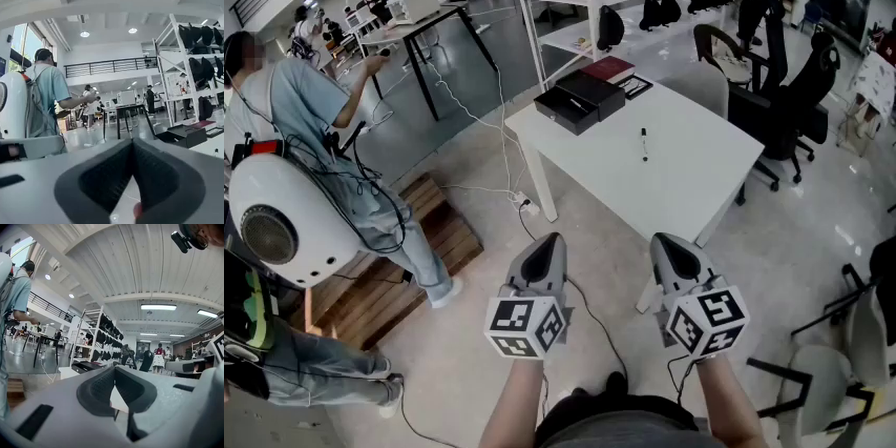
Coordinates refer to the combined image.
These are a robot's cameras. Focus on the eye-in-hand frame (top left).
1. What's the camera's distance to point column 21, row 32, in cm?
~330.9 centimeters.
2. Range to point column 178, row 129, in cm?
~77.2 centimeters.
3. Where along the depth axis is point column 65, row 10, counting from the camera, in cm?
~147.8 centimeters.
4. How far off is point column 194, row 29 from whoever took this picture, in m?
~0.954 meters.
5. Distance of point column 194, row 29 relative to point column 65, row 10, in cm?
~186.8 centimeters.
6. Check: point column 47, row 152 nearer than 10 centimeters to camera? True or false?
False.
